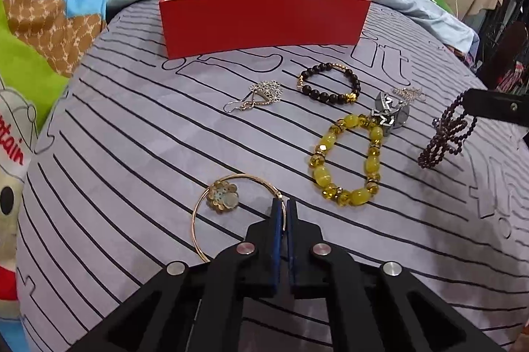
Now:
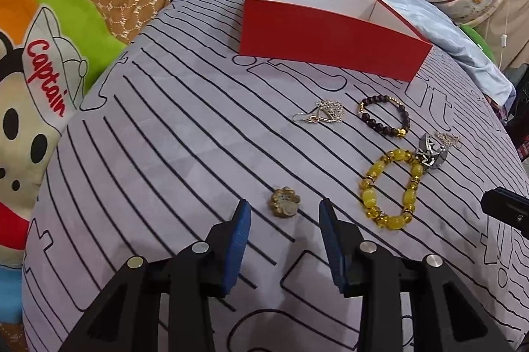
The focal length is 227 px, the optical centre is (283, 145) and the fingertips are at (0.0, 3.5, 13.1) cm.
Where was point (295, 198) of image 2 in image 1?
[231, 188]
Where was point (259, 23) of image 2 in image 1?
[180, 23]
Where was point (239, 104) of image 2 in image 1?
[169, 108]
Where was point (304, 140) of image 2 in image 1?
[240, 129]
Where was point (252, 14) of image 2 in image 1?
[170, 15]
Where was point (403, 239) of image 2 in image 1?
[374, 213]
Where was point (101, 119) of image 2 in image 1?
[51, 158]
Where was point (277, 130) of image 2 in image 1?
[210, 125]
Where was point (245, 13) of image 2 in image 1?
[163, 17]
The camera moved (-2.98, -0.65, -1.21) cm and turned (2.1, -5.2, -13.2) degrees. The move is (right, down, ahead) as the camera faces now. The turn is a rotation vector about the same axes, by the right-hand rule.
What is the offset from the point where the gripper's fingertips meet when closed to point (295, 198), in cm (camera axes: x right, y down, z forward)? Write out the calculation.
In image 1: (231, 188)
Lens distortion: small
Corrected for the turn = (231, 188) rotated by (-2.1, 5.2, 13.2) degrees = (243, 185)
Shift in x = 243 - 295 = -52 px
Pixels from centre = 243 - 283 = -40 px
Depth = (focal length * move right - pixels from centre * move ahead) / shift = (227 * (-2.98) - (-40) * (-1.21)) / (-52) = (-676.46 - 48.4) / (-52) = -724.86 / (-52) = 13.9 cm
Right of the camera = (x - centre x) * depth / focal length = (295 - 283) * 13.9 / 227 = 0.7 cm
Down from the camera = (y - centre y) * depth / focal length = (198 - 145) * 13.9 / 227 = 3.2 cm
Offset = (right, down, depth) - fingertips = (0.7, 3.2, 13.9) - (0.0, 3.5, 13.1) = (0.7, -0.3, 0.8) cm
Between the fingers? maybe
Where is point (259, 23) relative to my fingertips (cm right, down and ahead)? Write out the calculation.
In image 1: (180, 23)
Lens distortion: too large to triangulate
Depth by eye ≈ 19.4 cm
Right of the camera ≈ -2.3 cm
Down from the camera ≈ -11.7 cm
Offset = (right, down, depth) - fingertips = (-2.3, -11.7, 19.4) - (0.0, 3.5, 13.1) = (-2.3, -15.2, 6.3) cm
Between the fingers? no
